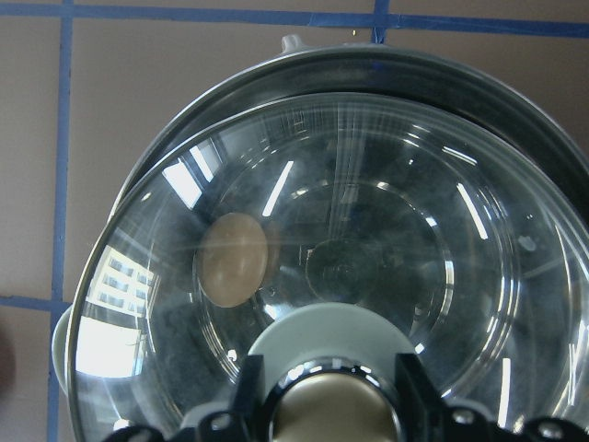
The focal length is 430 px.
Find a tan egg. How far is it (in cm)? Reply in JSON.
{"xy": [232, 255], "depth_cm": 25.4}
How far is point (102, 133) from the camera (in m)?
0.336
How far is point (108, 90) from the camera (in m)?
0.333
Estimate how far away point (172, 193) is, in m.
0.210
